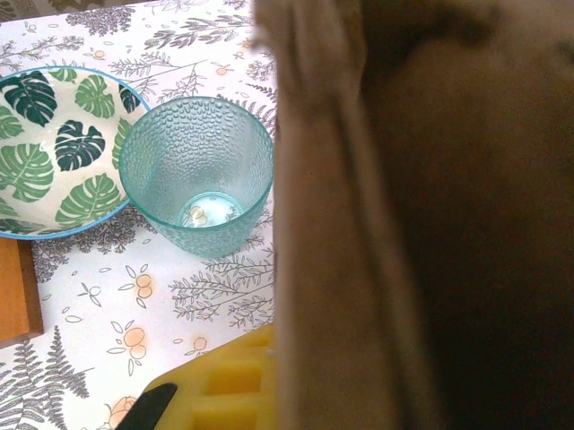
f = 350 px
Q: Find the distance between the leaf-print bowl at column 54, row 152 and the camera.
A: around 25.4 centimeters
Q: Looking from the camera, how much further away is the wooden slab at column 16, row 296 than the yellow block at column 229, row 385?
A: around 13.9 centimeters
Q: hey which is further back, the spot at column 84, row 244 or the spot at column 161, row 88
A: the spot at column 161, row 88
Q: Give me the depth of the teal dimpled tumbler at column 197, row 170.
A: around 24.4 centimeters
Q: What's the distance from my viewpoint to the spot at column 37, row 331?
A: around 21.5 centimeters
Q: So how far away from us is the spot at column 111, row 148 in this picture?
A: around 26.2 centimeters
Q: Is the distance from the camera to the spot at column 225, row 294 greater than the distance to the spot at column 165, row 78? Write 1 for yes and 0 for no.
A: 0
